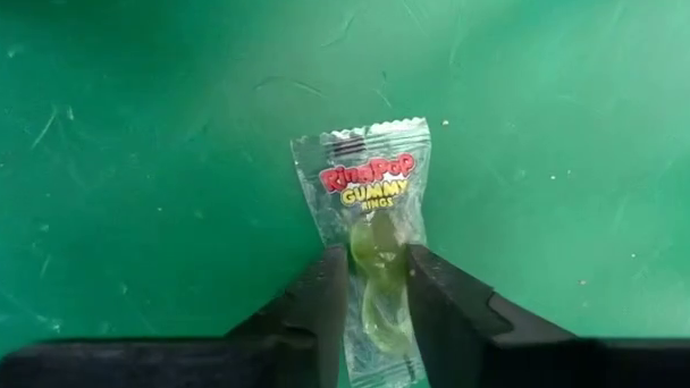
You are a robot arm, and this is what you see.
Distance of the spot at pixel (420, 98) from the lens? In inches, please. 4.3 in
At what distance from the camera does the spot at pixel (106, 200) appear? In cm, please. 8.6 cm
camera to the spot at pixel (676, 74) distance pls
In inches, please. 5.5 in
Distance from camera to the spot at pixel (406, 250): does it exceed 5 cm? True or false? True
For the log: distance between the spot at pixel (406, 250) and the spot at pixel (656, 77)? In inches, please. 4.7 in
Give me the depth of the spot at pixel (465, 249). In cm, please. 11.7 cm
